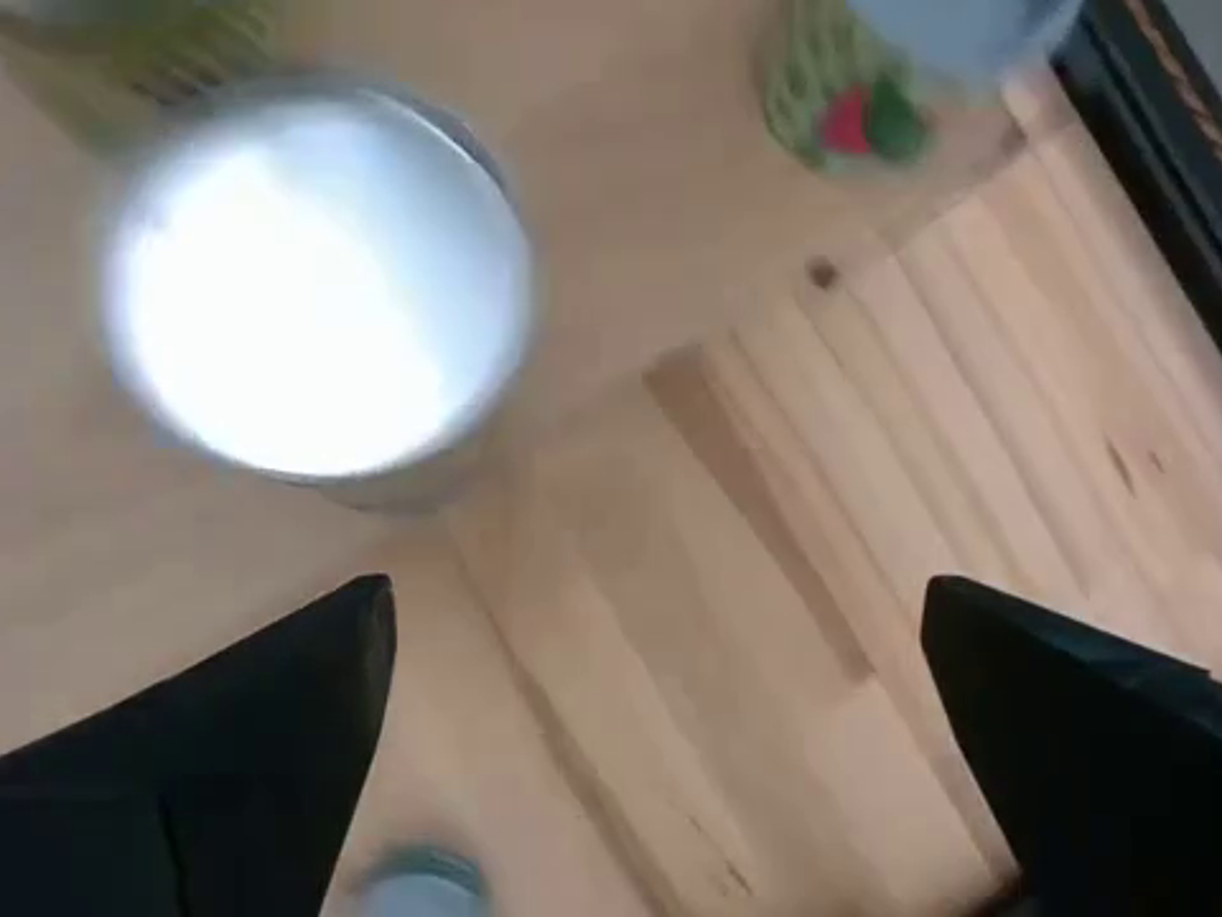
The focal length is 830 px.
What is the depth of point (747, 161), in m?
0.24
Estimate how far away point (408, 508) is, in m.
0.23
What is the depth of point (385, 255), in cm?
13.1
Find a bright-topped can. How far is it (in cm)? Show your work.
Location: (316, 281)
Opposite edges: (103, 282), (533, 282)
Size in pixels = 533 - 103 = 430 px
Real size ≈ 6.6 cm
Distance from the camera = focal length · real size / size in pixels = 830 · 6.6 / 430 = 12.7 cm
